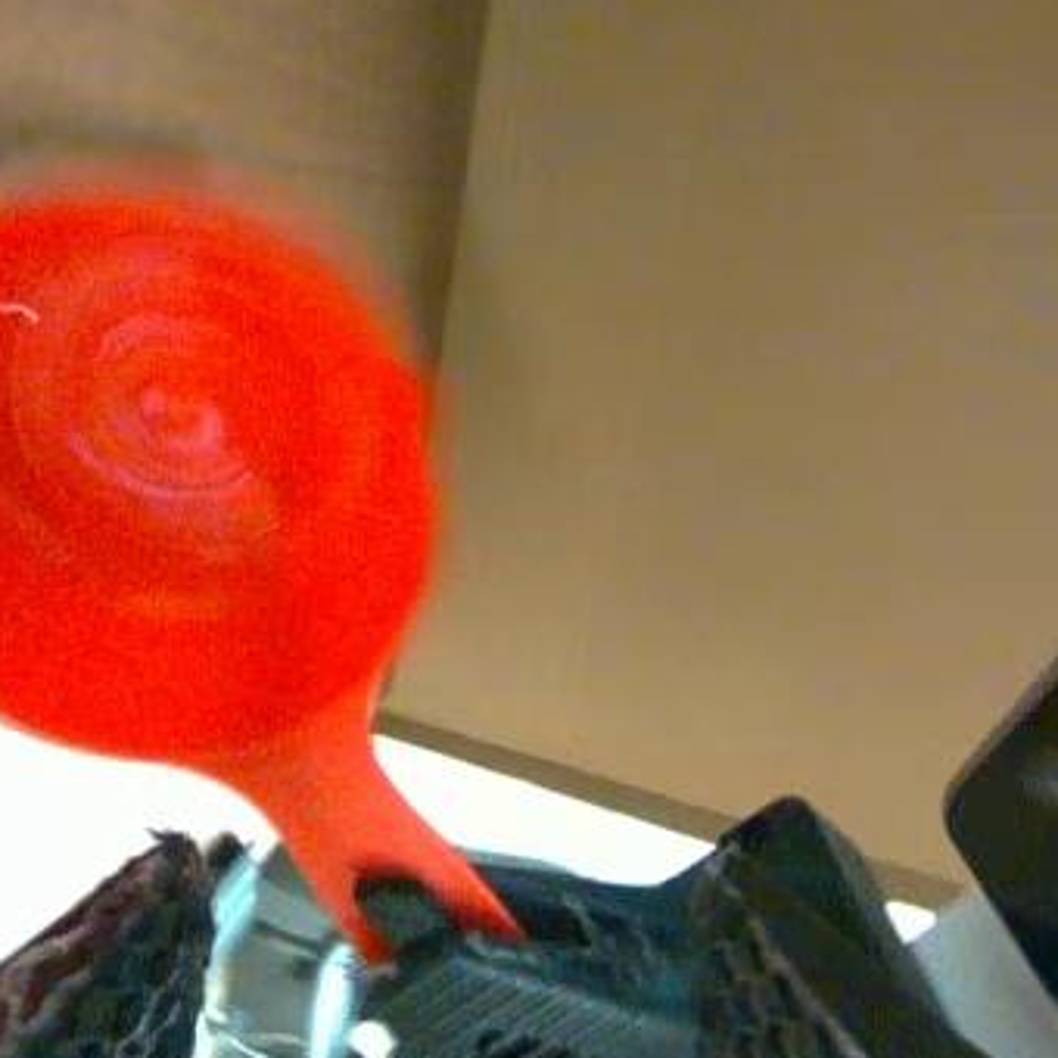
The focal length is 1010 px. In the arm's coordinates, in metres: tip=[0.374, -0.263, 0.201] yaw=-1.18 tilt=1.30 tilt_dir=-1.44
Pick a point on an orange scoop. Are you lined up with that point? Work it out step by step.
Orange scoop: pixel (110, 446)
Going straight down, the gripper lands: left of the picture
Offset right in the picture ≈ 0.017 m
Offset up in the picture ≈ 0.032 m
Picture right, in the arm's axes = (cos(yaw), sin(yaw)) = (cos(-1.18), sin(-1.18)) = (0.381, -0.925)
Picture up, in the arm's axes = (-sin(yaw), cos(yaw)) = (0.925, 0.381)
Move = offset right × picture right + offset up × picture up = 0.017 × (0.381, -0.925) + 0.032 × (0.925, 0.381) = (0.036, -0.004) m
New position = tip + move = (0.374, -0.263) + (0.036, -0.004) = (0.410, -0.267) m
Distance to move = √(0.036² + (-0.004)²) = 0.036 m
Lined up (within 0.02 m)? 0.036 ≥ 0.02, so no
